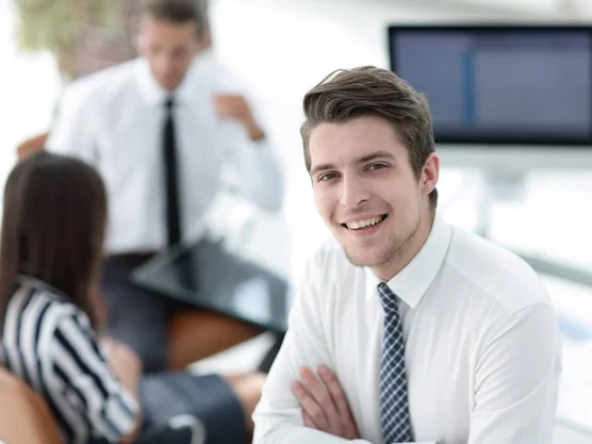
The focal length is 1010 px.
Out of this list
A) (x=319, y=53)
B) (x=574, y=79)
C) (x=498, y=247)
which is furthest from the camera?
(x=319, y=53)

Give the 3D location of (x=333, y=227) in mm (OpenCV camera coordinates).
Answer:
(56, 8, 1499)

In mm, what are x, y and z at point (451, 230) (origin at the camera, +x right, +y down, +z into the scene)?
(242, 13, 1566)

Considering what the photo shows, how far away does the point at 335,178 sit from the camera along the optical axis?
147 cm

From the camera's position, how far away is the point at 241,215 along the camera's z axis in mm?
2886

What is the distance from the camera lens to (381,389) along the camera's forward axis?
1.60 m

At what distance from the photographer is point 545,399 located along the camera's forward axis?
1.43 m

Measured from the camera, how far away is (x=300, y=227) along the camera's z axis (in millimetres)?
2756

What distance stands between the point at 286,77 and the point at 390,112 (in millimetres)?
3174

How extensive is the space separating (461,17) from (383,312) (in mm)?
2990

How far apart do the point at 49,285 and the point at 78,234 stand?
12cm

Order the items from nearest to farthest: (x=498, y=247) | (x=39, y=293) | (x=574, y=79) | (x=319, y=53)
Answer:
(x=498, y=247) → (x=39, y=293) → (x=574, y=79) → (x=319, y=53)

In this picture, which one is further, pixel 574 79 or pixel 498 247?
pixel 574 79

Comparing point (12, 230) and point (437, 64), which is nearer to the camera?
point (12, 230)

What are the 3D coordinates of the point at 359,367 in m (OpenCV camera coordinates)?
(0.10, 0.24, 1.64)

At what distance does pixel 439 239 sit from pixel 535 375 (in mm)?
254

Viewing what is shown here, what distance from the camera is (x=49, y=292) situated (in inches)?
79.7

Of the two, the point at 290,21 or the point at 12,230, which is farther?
the point at 290,21

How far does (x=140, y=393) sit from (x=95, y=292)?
264mm

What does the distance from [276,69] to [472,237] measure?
3.15 metres

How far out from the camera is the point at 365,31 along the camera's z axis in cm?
451

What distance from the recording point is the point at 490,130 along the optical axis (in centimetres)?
262

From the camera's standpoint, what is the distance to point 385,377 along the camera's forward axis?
5.20 feet
